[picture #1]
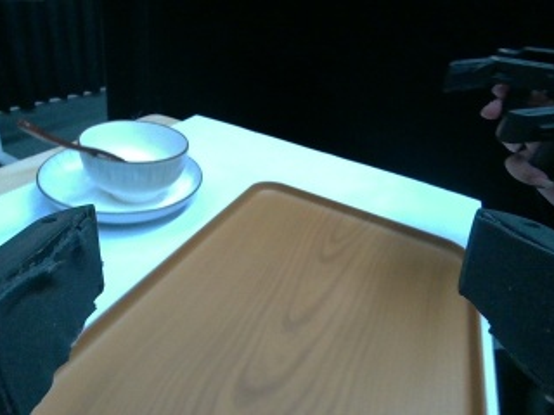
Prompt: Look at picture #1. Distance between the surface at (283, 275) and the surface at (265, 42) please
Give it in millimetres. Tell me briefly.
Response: I get 1069 mm.

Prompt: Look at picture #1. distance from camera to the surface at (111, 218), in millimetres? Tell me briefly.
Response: It's roughly 356 mm from the lens.

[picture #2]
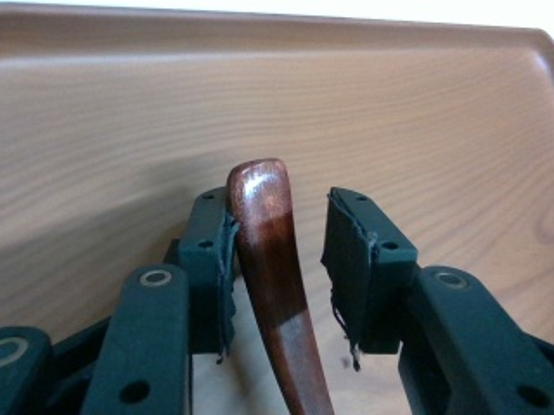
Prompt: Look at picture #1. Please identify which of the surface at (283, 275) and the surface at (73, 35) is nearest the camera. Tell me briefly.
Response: I'd say the surface at (283, 275).

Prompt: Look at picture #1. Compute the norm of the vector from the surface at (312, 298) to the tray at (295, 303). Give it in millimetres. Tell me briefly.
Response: Best guess: 18 mm.

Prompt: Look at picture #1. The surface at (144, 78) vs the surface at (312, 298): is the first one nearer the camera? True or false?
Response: false

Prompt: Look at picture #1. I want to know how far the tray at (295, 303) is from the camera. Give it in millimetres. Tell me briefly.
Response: It's roughly 328 mm from the lens.

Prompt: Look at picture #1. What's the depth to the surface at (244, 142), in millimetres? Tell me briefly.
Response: 633 mm.

